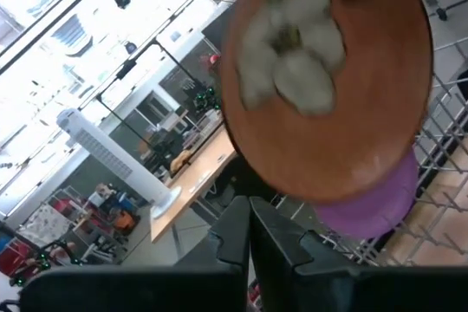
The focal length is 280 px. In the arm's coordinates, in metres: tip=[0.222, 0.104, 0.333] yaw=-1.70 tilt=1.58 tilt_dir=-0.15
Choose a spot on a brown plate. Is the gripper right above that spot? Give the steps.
Brown plate: pixel (324, 95)
Going straight down, the gripper lands: below the image
Error right in the image ≈ 0.073 m
Error up in the image ≈ 0.136 m
Image right, in the arm's axes = (cos(yaw), sin(yaw)) = (cos(-1.70), sin(-1.70)) = (-0.129, -0.992)
Image up, in the arm's axes = (-sin(yaw), cos(yaw)) = (0.992, -0.129)
Move = error right * image right + error up * image up = 0.073 * (-0.129, -0.992) + 0.136 * (0.992, -0.129) = (0.125, -0.090) m
Goal = tip + move = (0.222, 0.104) + (0.125, -0.090) = (0.347, 0.014) m
Distance to move = sqrt(0.125^2 + (-0.090)^2) = 0.154 m
Lined up (within 0.02 m)? 0.154 >= 0.02, so no
